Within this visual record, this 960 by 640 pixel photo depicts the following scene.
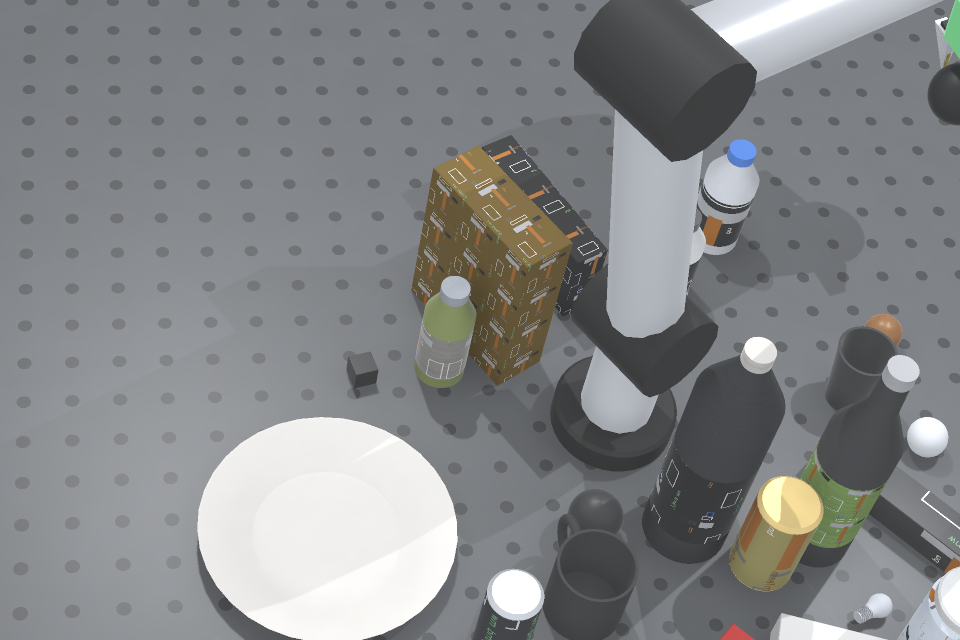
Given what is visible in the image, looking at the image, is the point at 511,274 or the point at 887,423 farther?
the point at 511,274

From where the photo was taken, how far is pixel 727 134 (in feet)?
7.58

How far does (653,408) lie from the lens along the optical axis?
2.01m

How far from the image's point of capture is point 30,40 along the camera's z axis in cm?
224.4

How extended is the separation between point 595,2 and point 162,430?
83.9 cm

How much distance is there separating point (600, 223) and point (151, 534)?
0.65 m

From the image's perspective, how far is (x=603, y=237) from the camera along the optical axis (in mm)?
2184

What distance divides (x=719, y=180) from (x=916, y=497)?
0.41m

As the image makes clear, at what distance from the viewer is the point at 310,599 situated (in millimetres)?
1851

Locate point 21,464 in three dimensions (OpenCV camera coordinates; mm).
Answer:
(-456, 144, 1901)

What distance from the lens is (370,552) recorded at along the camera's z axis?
189.2 centimetres

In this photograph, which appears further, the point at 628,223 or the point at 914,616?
the point at 914,616

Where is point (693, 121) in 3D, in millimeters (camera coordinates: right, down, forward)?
(167, -155, 1493)

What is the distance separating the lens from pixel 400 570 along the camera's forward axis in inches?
74.07

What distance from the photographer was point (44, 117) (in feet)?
7.14

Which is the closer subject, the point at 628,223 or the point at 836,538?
the point at 628,223

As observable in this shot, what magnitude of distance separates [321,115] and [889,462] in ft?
2.64
